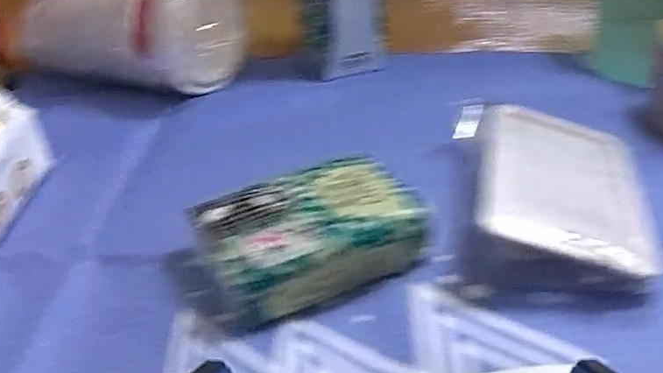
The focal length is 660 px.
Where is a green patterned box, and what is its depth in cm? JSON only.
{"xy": [288, 243], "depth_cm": 21.3}
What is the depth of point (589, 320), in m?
0.214
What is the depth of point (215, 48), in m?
0.372
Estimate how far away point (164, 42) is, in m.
0.338
